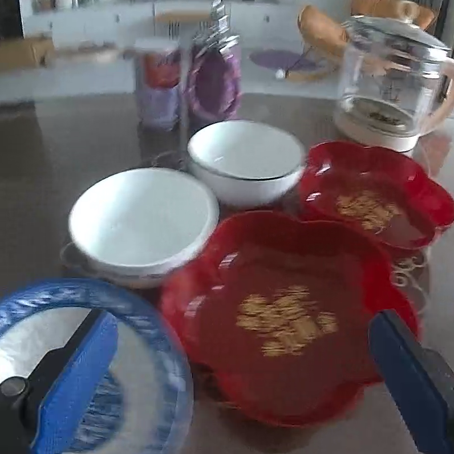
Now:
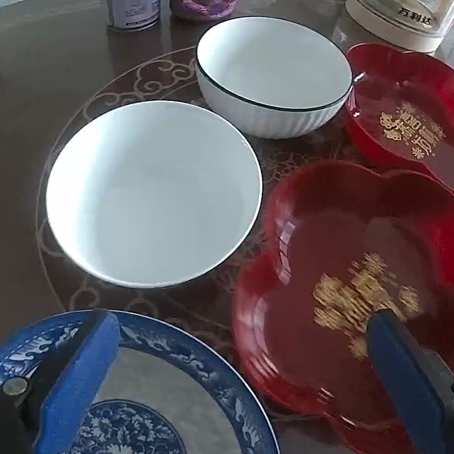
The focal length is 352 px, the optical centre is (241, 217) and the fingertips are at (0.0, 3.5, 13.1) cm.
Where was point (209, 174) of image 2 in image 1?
[185, 219]
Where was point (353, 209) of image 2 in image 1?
[282, 248]
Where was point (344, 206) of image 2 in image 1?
[275, 245]
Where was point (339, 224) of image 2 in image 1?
[269, 258]
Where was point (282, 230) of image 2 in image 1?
[222, 258]
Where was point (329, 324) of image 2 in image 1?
[249, 328]
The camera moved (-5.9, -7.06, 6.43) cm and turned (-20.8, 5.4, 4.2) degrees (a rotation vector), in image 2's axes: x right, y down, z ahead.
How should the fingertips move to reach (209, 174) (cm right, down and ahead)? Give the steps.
Same point in image 1: (185, 219)
Lens distortion: small
Without the rotation = (185, 219) rotated by (20.8, -5.4, -4.2) degrees = (140, 90)
Disparity in y = 90 - 174 = -84 px
Pixels from centre = 90 - 217 = -127 px
Depth = (focal length * move down - pixels from centre * move ahead) / disparity = (352 * (-7.06) - (-127) * 6.43) / (-84) = (-2485.12 - (-816.61)) / (-84) = -1668.51 / (-84) = 19.9 cm
Right of the camera = (x - centre x) * depth / focal length = (209 - 241) * 19.9 / 352 = -1.8 cm
Down from the camera = (y - centre y) * depth / focal length = (174 - 217) * 19.9 / 352 = -2.4 cm
From the fingertips = (right, down, depth) - fingertips = (-1.8, -2.4, 19.9) - (0.0, 3.5, 13.1) = (-1.8, -5.9, 6.8) cm
Between the fingers? no
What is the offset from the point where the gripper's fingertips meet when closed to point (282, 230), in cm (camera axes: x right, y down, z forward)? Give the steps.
Same point in image 1: (222, 258)
Lens distortion: small
Without the rotation = (222, 258) rotated by (20.8, -5.4, -4.2) degrees = (186, 131)
Disparity in y = 131 - 230 = -99 px
Pixels from centre = 131 - 217 = -86 px
Depth = (focal length * move down - pixels from centre * move ahead) / disparity = (352 * (-7.06) - (-86) * 6.43) / (-99) = (-2485.12 - (-552.98)) / (-99) = -1932.14 / (-99) = 19.5 cm
Right of the camera = (x - centre x) * depth / focal length = (282 - 241) * 19.5 / 352 = 2.3 cm
Down from the camera = (y - centre y) * depth / focal length = (230 - 217) * 19.5 / 352 = 0.7 cm
From the fingertips = (right, down, depth) - fingertips = (2.3, 0.7, 19.5) - (0.0, 3.5, 13.1) = (2.3, -2.8, 6.4) cm
Between the fingers? no
